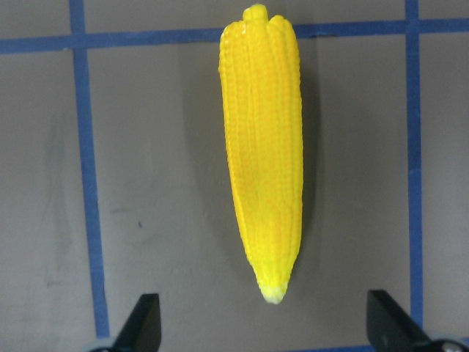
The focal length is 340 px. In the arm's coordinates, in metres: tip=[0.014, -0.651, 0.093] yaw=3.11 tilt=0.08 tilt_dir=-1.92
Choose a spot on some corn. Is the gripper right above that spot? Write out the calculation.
Corn: pixel (259, 56)
Going straight down, the gripper lands at: (253, 265)
Offset right in the image ≈ 0.005 m
Offset up in the image ≈ 0.128 m
Image right, in the arm's axes = (cos(yaw), sin(yaw)) = (cos(3.11), sin(3.11)) = (-1.000, 0.032)
Image up, in the arm's axes = (-sin(yaw), cos(yaw)) = (-0.032, -1.000)
Move = offset right × image right + offset up × image up = 0.005 × (-1.000, 0.032) + 0.128 × (-0.032, -1.000) = (-0.009, -0.128) m
New position = tip + move = (0.014, -0.651) + (-0.009, -0.128) = (0.005, -0.779) m
Length of the move = √((-0.009)² + (-0.128)²) = 0.128 m
Lined up (within 0.02 m)? 0.128 ≥ 0.02, so no
